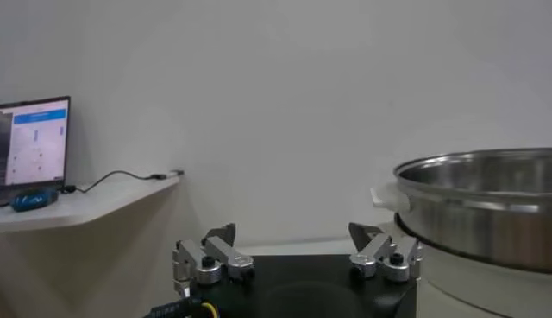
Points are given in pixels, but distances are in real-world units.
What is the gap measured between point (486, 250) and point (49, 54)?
1.029 metres

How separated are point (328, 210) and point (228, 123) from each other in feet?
1.111

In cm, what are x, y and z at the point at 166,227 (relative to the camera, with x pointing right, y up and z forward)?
(-30.7, -18.1, 77.6)

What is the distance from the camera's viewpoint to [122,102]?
75.2 centimetres

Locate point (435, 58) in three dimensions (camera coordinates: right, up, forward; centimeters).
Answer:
(36.3, 23.8, 64.9)

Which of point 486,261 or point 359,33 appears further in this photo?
point 359,33

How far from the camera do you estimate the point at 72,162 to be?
79.1 centimetres

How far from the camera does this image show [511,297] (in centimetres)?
26.8

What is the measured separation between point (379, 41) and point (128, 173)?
2.306 feet

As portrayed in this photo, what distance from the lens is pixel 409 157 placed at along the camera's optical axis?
0.685 metres

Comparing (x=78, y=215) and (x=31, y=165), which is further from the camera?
(x=31, y=165)

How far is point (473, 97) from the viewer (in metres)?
0.650

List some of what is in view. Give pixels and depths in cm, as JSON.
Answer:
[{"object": "laptop", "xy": [34, 139], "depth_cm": 75.4}]

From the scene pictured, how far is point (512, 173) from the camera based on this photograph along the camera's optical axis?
17.80 inches

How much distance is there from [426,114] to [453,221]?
1.451 ft

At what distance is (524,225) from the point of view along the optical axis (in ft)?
0.820

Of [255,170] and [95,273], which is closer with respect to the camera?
[255,170]

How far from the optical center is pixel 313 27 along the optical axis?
670 mm
